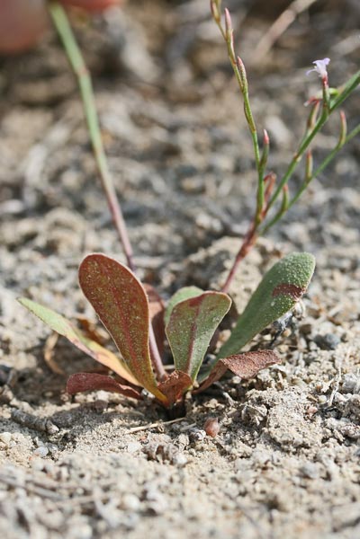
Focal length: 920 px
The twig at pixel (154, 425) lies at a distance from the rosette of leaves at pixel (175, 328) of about 16 mm.
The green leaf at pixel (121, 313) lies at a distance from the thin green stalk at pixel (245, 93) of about 40 mm.
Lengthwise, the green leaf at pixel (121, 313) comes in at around 26 mm.
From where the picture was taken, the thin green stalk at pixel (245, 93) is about 143 mm away.
